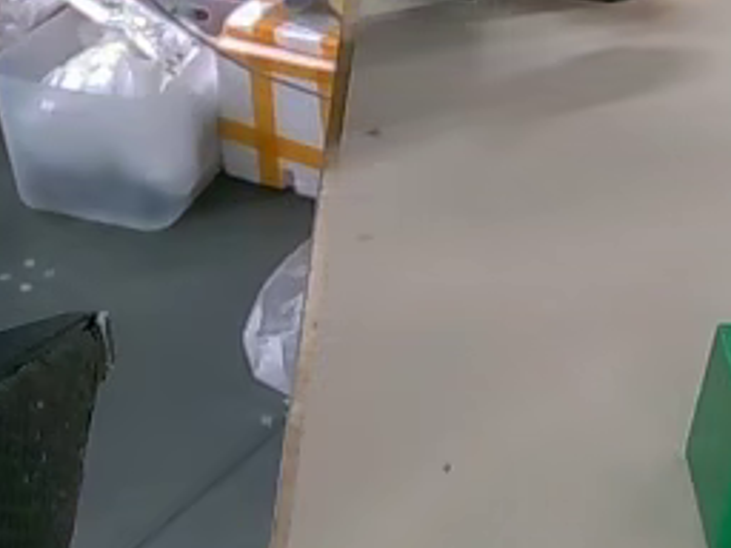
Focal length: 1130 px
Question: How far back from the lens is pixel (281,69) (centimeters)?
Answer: 146.8 centimeters

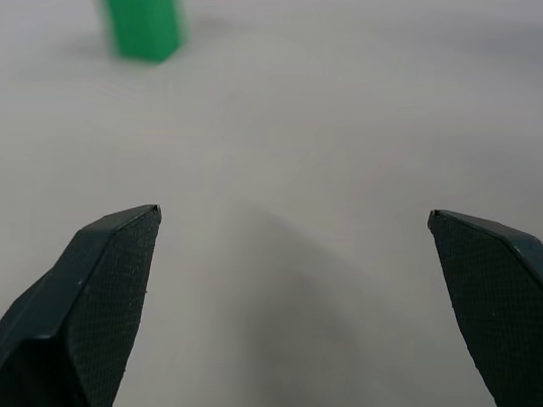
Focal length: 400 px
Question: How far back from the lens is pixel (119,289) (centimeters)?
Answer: 7.4 centimeters

